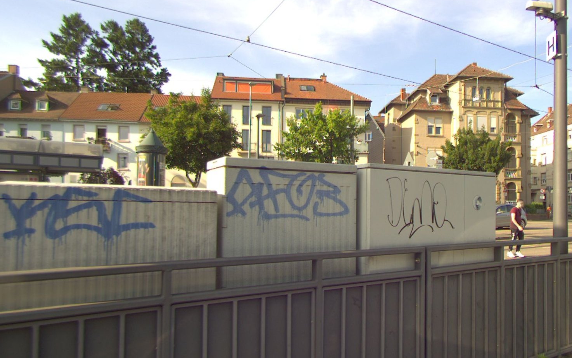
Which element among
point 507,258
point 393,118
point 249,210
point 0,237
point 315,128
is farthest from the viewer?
point 393,118

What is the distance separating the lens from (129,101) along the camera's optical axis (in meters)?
46.3

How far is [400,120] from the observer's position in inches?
1929

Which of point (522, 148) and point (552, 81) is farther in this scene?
point (522, 148)

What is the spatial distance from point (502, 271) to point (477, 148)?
28995 mm

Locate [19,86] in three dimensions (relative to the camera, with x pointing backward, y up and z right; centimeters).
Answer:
(-4943, 1067, -3190)

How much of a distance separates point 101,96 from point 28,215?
130 feet

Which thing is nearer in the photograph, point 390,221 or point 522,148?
point 390,221

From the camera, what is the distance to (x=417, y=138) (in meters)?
44.5

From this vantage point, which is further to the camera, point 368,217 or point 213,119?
point 213,119

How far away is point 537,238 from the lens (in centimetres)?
265

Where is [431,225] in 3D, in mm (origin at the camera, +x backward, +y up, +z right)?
(-2286, -273, 899)

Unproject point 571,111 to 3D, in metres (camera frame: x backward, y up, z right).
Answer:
(-58.80, 10.65, 46.49)

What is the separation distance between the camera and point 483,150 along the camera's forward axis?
3332 centimetres

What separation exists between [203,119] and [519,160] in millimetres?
37654

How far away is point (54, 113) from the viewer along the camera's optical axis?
43428 millimetres

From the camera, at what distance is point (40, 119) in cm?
4358

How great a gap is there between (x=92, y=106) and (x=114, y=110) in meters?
2.67

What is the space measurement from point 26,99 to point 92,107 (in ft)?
25.0

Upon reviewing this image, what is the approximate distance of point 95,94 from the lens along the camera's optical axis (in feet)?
155

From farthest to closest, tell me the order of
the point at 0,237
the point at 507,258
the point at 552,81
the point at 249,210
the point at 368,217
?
1. the point at 0,237
2. the point at 507,258
3. the point at 552,81
4. the point at 368,217
5. the point at 249,210

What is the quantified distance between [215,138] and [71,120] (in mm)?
18656

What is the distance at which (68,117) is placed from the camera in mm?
43698
